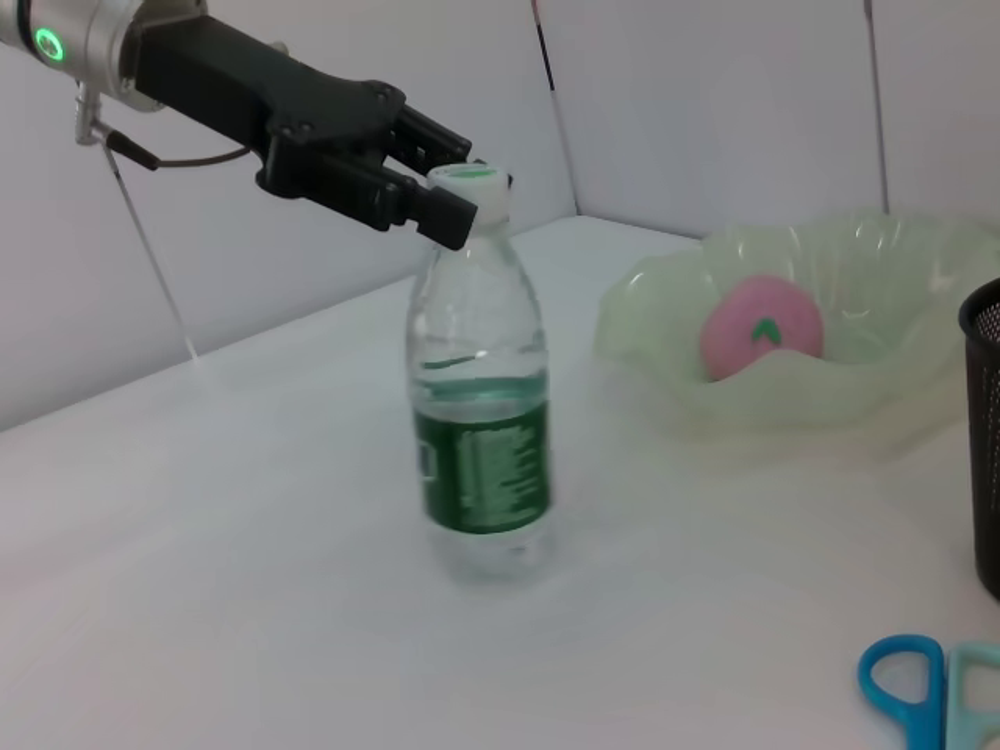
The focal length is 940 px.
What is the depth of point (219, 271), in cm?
80.6
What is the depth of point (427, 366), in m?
0.385
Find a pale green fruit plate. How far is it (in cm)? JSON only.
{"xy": [891, 280], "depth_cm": 55.2}
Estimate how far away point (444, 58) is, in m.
0.833
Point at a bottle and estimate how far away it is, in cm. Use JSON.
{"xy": [477, 352], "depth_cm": 37.9}
